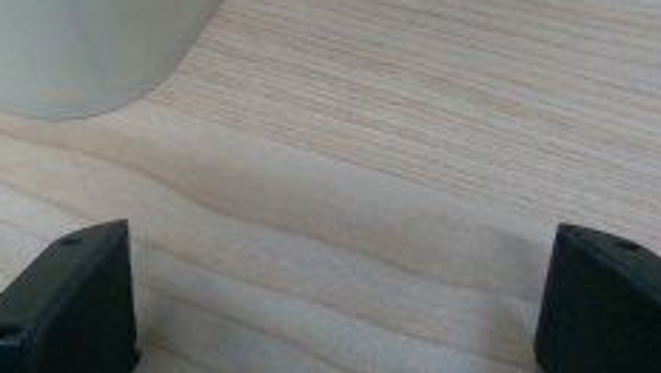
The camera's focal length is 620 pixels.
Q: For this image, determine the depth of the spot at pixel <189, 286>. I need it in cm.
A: About 10.8 centimetres.
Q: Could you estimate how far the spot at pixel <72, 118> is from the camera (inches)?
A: About 5.0 inches.
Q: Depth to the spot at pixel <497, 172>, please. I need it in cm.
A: About 12.6 centimetres.
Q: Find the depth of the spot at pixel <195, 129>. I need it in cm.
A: About 12.8 centimetres.
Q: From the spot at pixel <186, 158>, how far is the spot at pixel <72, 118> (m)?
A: About 0.026 metres.
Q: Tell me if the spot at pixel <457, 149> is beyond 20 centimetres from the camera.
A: No.
